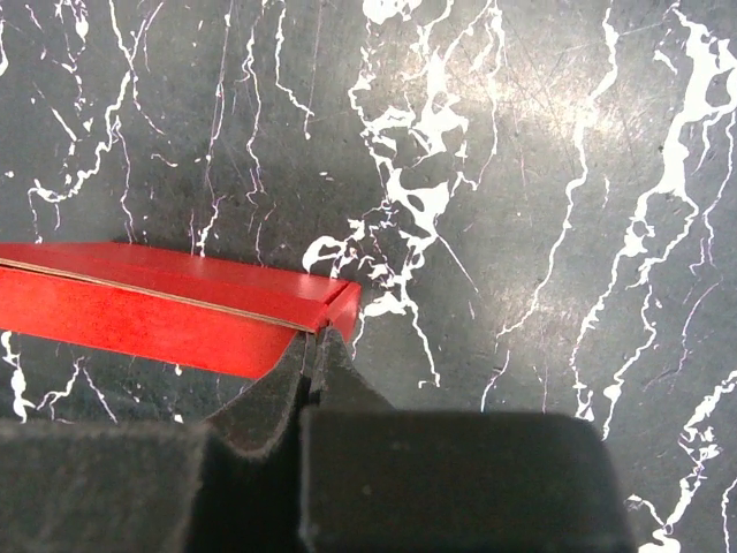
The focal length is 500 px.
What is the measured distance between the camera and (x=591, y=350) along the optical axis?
23.1 cm

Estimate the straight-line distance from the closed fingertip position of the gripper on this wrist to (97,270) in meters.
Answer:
0.08

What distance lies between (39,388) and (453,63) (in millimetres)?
274

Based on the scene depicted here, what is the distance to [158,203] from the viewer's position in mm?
234

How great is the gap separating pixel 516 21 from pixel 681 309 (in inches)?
5.52

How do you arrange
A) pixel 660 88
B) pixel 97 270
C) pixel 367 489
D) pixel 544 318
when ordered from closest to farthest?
pixel 367 489 < pixel 97 270 < pixel 660 88 < pixel 544 318

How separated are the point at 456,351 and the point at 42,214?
0.22m

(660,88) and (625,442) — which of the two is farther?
(625,442)

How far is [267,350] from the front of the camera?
158mm

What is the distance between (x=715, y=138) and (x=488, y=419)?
0.22 meters

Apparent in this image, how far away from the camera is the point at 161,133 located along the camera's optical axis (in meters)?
0.23

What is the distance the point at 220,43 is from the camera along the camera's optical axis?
21.3cm

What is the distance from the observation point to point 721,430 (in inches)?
9.23

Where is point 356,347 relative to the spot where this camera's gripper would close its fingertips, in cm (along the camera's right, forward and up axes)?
(0.9, 9.5, -1.5)

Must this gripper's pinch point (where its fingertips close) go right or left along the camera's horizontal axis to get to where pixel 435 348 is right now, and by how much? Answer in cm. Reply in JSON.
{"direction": "right", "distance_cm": 4.7}

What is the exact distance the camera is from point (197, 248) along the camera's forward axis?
238mm

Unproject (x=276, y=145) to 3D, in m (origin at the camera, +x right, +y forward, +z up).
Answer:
(-0.041, 0.222, 0.058)

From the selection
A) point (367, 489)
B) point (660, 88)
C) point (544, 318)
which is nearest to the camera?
point (367, 489)

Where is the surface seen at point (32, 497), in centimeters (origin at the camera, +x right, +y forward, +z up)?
(-2.1, 2.9, -1.4)

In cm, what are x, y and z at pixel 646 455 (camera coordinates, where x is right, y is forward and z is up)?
(13.2, 24.2, -8.5)

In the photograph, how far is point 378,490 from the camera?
3.1cm

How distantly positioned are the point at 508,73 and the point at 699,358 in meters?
0.15

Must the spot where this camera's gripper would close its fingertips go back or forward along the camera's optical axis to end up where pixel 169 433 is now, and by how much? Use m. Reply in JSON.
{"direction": "back", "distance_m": 0.116}

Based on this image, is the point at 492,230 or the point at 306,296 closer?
the point at 306,296

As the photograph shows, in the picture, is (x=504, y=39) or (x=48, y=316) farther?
(x=504, y=39)

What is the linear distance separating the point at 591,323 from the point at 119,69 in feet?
0.79

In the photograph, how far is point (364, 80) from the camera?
0.692 feet
